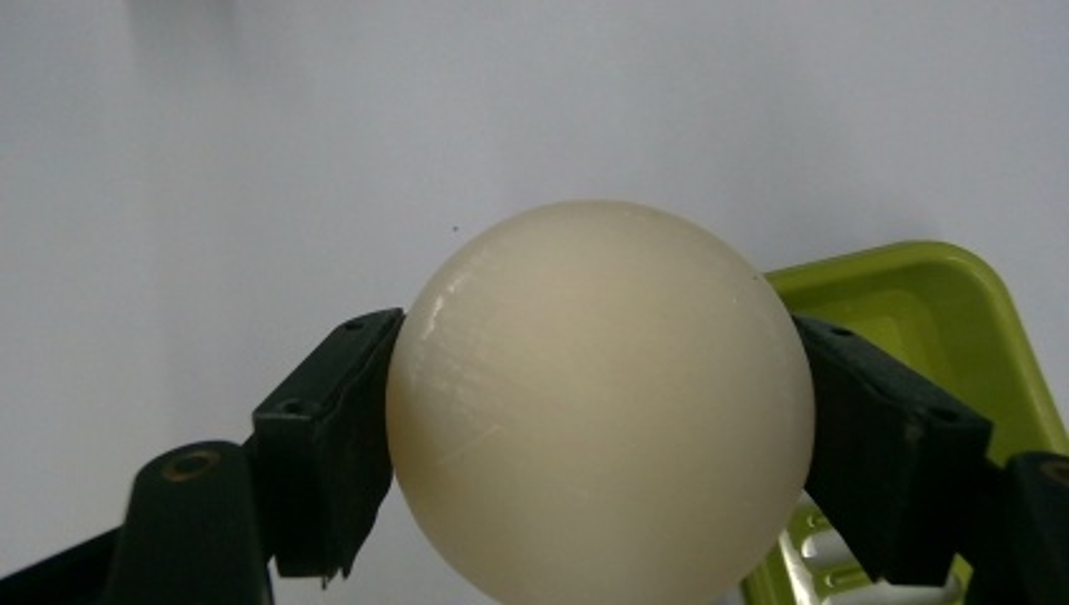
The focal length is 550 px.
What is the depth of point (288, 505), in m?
0.065
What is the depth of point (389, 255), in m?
0.195
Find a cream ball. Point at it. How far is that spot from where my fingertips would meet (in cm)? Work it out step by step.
Where the fingertips would meet: at (576, 334), depth ≈ 11.2 cm
Cream ball: at (598, 391), depth ≈ 7.2 cm
Forward = object depth - fingertip depth = 7.2 - 11.2 = -4.0 cm
Right of the fingertips ≈ 0.0 cm
Down from the fingertips ≈ 0.5 cm
Total distance = sqrt(forward^2 + right^2 + down^2) = sqrt((-4.0)^2 + 0.0^2 + 0.5^2) = 4.0 cm
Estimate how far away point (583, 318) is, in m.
0.073
